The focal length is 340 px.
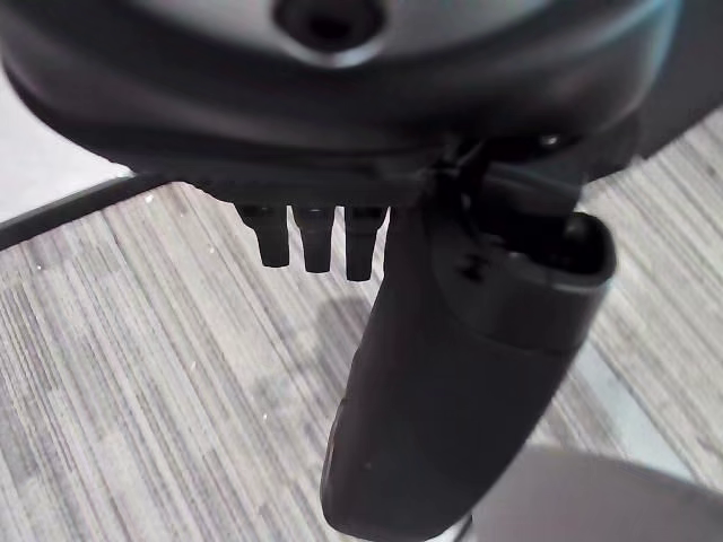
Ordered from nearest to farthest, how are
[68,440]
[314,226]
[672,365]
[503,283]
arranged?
[503,283], [314,226], [68,440], [672,365]

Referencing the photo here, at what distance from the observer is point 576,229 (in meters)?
0.064

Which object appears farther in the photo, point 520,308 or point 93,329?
point 93,329

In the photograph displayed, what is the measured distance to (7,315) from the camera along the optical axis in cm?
54.5

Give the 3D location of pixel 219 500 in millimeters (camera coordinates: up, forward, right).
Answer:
(-337, 520, -219)

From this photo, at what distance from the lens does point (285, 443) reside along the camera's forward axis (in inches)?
21.60

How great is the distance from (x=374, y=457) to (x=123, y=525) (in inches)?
24.06

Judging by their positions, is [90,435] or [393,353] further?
[90,435]

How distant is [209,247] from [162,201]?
0.430ft

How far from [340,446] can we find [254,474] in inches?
20.24

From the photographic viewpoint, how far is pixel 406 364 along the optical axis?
0.081 metres

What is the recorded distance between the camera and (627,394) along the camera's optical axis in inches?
24.99

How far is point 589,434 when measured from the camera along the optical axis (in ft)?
1.973

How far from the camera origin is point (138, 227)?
61.8 centimetres

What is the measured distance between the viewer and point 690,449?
61.2 centimetres

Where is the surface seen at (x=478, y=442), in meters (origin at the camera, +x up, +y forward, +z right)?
(-0.040, 0.084, 0.029)

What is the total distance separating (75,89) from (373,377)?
0.082 m

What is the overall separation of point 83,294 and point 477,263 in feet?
2.332

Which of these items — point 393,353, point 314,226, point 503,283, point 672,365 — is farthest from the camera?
point 672,365

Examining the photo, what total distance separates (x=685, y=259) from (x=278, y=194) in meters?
1.022

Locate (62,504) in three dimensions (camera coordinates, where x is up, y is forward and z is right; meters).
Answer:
(-0.326, 0.486, -0.439)

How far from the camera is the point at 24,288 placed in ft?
1.840

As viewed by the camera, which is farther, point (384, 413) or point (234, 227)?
point (234, 227)
